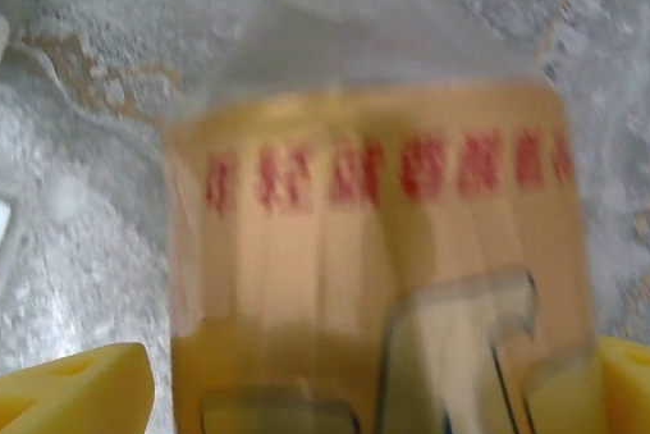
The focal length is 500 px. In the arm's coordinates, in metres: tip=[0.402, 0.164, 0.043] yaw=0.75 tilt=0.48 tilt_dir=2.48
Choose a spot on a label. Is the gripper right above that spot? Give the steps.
Label: pixel (375, 186)
Where the gripper would land: (356, 362)
Error right in the image ≈ 0.006 m
Error up in the image ≈ 0.033 m
Image right, in the arm's axes = (cos(yaw), sin(yaw)) = (cos(0.75), sin(0.75)) = (0.732, 0.682)
Image up, in the arm's axes = (-sin(yaw), cos(yaw)) = (-0.682, 0.732)
Move = error right × image right + error up × image up = 0.006 × (0.732, 0.682) + 0.033 × (-0.682, 0.732) = (-0.018, 0.028) m
New position = tip + move = (0.402, 0.164) + (-0.018, 0.028) = (0.384, 0.192) m
Length of the move = √((-0.018)² + 0.028²) = 0.033 m
Lined up (within 0.02 m)? 0.033 ≥ 0.02, so no
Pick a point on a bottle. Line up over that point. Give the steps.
Bottle: pixel (375, 250)
Where the gripper would land: (356, 362)
Error right in the image ≈ 0.006 m
Error up in the image ≈ 0.026 m
Image right, in the arm's axes = (cos(yaw), sin(yaw)) = (cos(0.75), sin(0.75)) = (0.732, 0.682)
Image up, in the arm's axes = (-sin(yaw), cos(yaw)) = (-0.682, 0.732)
Move = error right × image right + error up × image up = 0.006 × (0.732, 0.682) + 0.026 × (-0.682, 0.732) = (-0.013, 0.023) m
New position = tip + move = (0.402, 0.164) + (-0.013, 0.023) = (0.389, 0.187) m
Length of the move = √((-0.013)² + 0.023²) = 0.026 m
Lined up already (within 0.02 m)? 0.026 ≥ 0.02, so no
